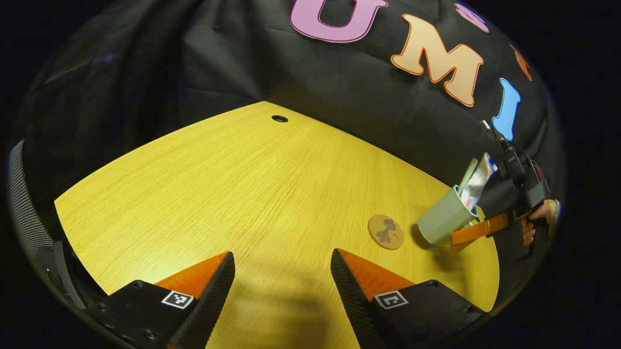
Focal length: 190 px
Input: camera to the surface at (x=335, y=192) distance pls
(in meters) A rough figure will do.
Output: Roughly 0.35 m.
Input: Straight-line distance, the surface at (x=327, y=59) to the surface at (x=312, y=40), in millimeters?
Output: Estimated: 92 mm.
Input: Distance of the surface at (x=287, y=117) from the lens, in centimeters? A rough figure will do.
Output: Around 60 cm.
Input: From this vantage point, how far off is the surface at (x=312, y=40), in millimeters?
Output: 467 mm or so.
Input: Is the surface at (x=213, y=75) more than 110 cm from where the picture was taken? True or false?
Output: False
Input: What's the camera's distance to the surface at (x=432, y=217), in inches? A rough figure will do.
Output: 11 in, roughly.
